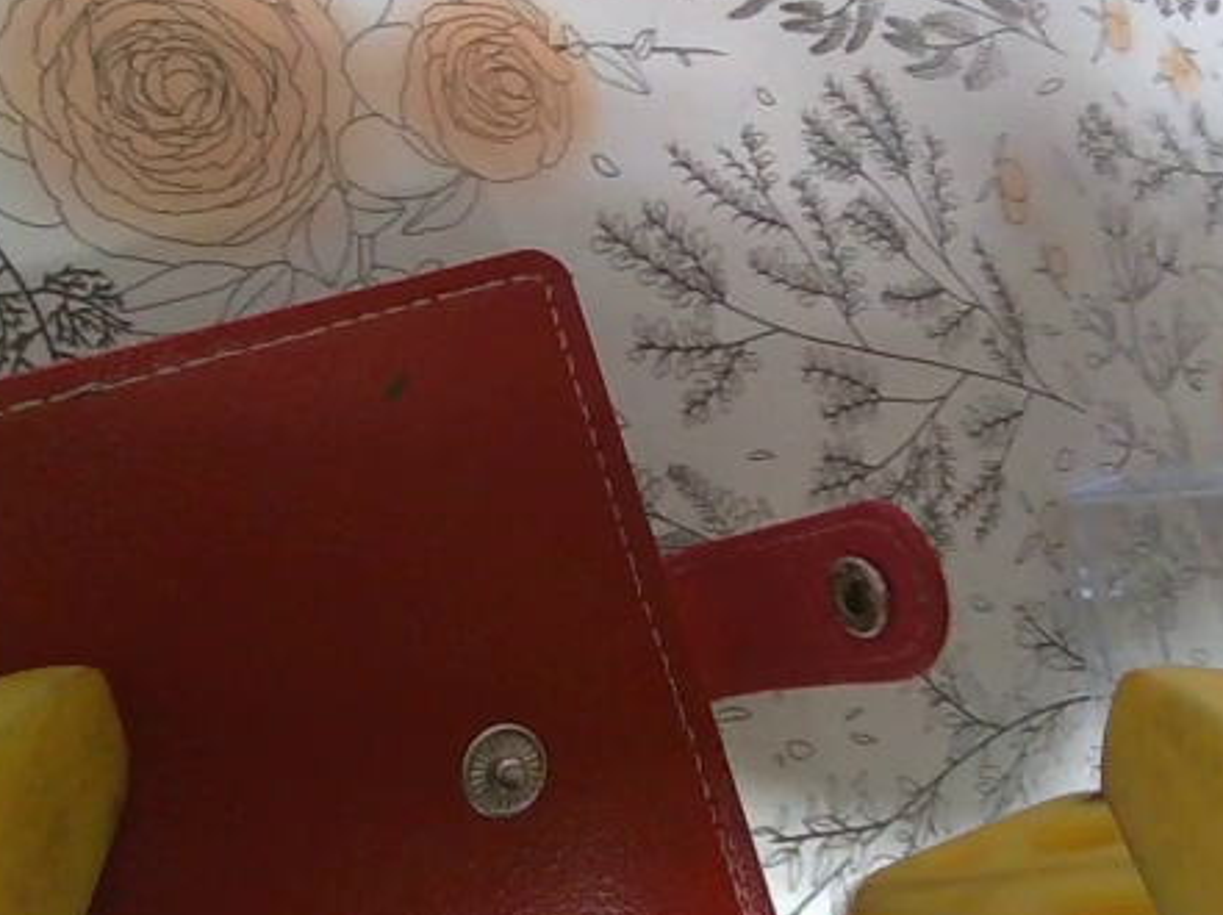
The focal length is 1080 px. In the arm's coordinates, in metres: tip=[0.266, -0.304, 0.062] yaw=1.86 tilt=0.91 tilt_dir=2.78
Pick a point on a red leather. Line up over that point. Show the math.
Red leather: at (764, 625)
Going straight down, the gripper lands at: (515, 689)
Error right in the picture ~ 0.039 m
Error up in the picture ~ 0.004 m
Picture right, in the arm's axes = (cos(yaw), sin(yaw)) = (cos(1.86), sin(1.86)) = (-0.285, 0.958)
Picture up, in the arm's axes = (-sin(yaw), cos(yaw)) = (-0.958, -0.285)
Move = error right * picture right + error up * picture up = 0.039 * (-0.285, 0.958) + 0.004 * (-0.958, -0.285) = (-0.015, 0.036) m
New position = tip + move = (0.266, -0.304) + (-0.015, 0.036) = (0.251, -0.268) m
Distance to move = sqrt((-0.015)**2 + 0.036**2) = 0.039 m
Already lined up (within 0.02 m)? 0.039 >= 0.02, so no
